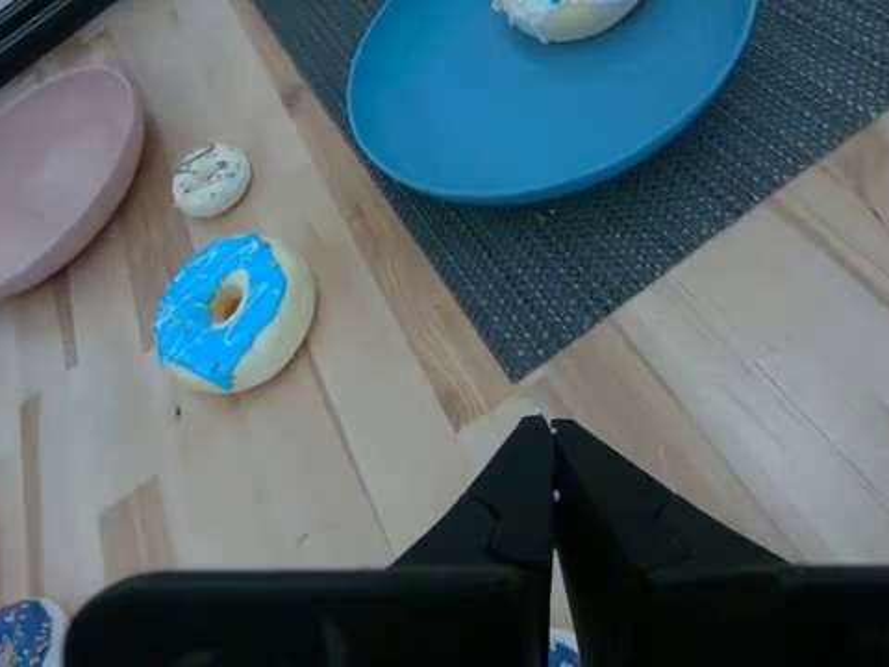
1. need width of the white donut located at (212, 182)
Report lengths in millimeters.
49mm.
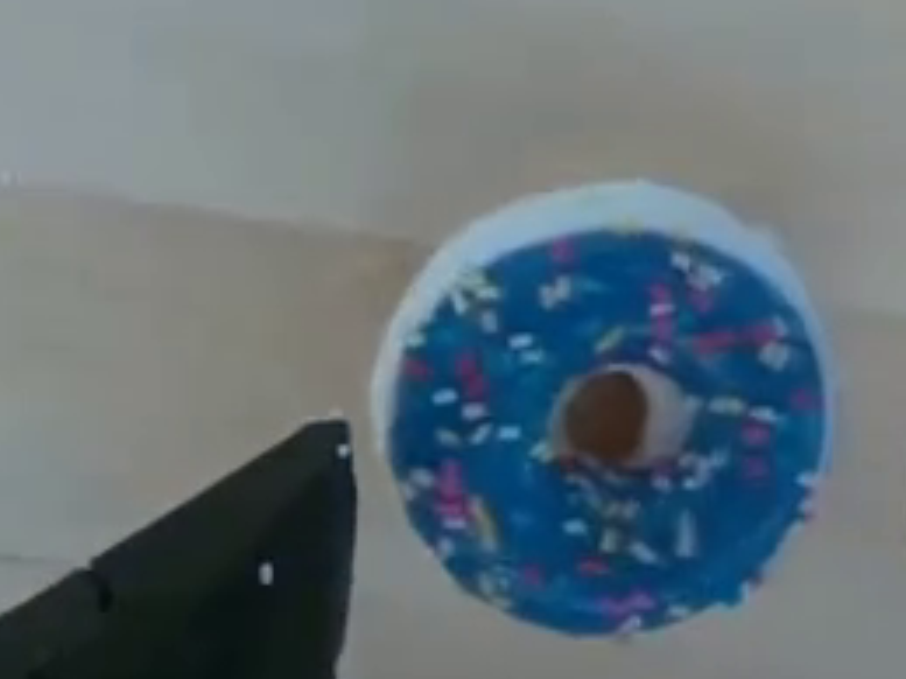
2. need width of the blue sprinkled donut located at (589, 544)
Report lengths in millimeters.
43mm.
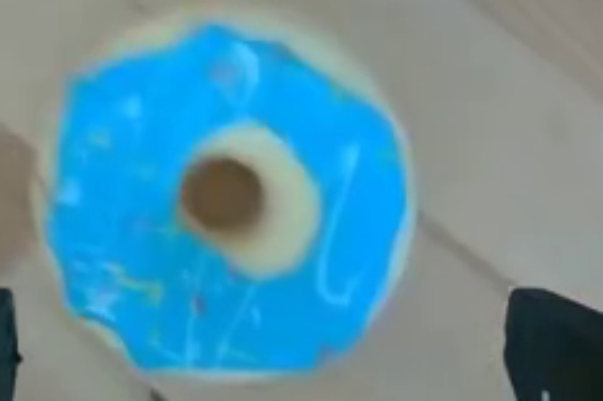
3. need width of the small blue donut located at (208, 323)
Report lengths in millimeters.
73mm.
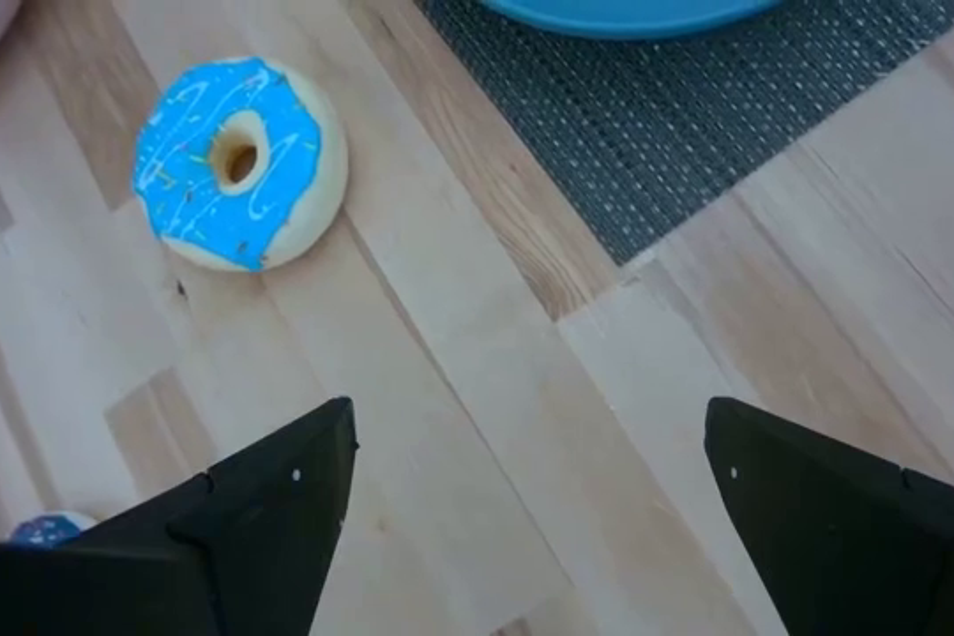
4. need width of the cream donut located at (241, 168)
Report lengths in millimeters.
78mm.
